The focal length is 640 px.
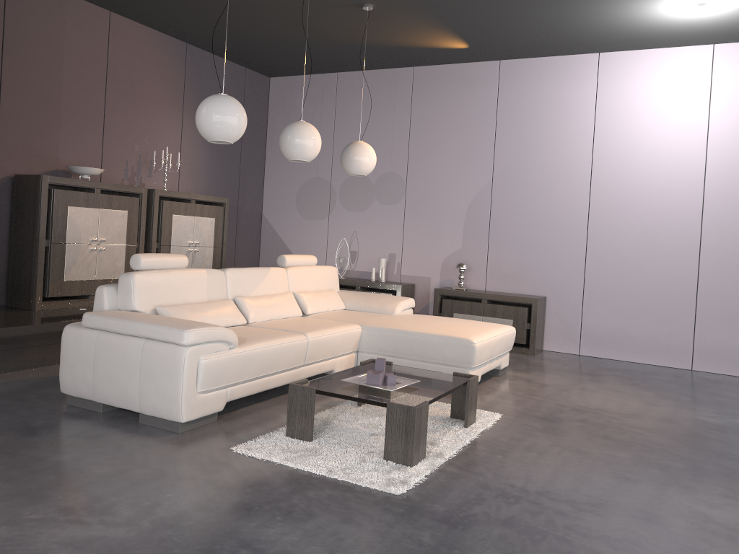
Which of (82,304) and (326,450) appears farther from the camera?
(82,304)

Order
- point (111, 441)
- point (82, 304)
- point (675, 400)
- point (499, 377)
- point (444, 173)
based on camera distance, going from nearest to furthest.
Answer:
1. point (111, 441)
2. point (675, 400)
3. point (499, 377)
4. point (82, 304)
5. point (444, 173)

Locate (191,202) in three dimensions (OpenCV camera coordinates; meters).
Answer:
(-1.82, -0.44, 6.52)

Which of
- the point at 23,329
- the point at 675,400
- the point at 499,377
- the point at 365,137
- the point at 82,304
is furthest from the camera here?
the point at 365,137

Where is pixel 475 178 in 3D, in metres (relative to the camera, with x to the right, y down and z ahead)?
(1.14, -0.72, 6.87)

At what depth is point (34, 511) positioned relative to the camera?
7.42 feet

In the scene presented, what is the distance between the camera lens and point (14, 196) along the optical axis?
17.0 ft

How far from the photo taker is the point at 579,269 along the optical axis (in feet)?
20.9

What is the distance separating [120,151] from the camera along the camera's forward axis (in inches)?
243

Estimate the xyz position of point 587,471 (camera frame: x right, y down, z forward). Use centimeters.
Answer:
(103, 107, 302)

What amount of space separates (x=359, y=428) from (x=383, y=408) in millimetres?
439

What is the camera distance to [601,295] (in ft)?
20.5

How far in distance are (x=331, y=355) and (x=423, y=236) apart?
2997mm

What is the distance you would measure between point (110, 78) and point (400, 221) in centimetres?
333

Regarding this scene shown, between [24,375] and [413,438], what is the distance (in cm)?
277

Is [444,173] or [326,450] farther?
[444,173]

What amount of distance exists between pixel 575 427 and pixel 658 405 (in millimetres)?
1056

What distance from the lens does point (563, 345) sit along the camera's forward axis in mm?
6420

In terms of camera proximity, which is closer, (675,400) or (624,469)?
(624,469)

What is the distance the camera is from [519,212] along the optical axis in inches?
262

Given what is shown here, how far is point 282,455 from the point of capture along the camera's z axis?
2940 mm

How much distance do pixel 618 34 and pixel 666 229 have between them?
6.06 feet

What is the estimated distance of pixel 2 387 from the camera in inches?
152
